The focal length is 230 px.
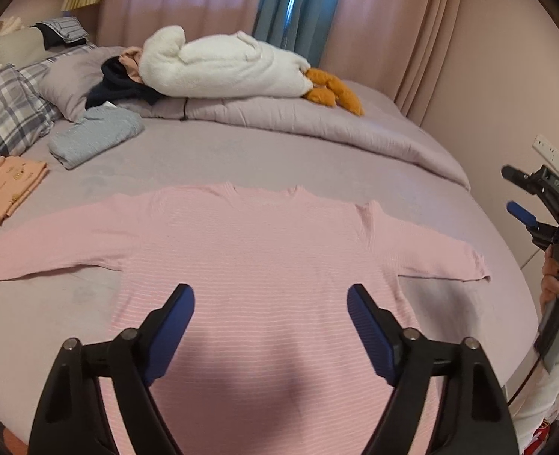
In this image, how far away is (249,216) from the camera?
1.092ft

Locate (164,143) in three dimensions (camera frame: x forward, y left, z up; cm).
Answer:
(44.3, 25.6, 18.6)

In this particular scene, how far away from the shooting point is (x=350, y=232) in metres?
0.35

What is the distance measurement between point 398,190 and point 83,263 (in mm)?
639

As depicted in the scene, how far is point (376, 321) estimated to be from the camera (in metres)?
0.08

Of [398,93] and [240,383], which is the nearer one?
[240,383]

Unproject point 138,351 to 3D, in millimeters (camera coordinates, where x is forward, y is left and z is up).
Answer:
(61, 49, -43)

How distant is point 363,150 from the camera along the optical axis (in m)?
0.63

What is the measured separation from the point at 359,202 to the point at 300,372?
0.34 meters

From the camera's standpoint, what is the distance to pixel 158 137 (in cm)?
46.0

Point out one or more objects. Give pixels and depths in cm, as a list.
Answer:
- white plush toy (221, 67): 44.9 cm
- bed (311, 161): 50.9 cm
- folded grey garment (94, 134): 37.1 cm

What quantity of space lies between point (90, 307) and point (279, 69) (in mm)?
692

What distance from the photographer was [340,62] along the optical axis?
106.5 cm

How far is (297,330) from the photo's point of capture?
229 millimetres

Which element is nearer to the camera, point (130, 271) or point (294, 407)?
point (294, 407)

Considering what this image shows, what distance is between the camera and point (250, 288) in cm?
25.4

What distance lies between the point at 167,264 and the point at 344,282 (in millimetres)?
223

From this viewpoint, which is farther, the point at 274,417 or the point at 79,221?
the point at 79,221
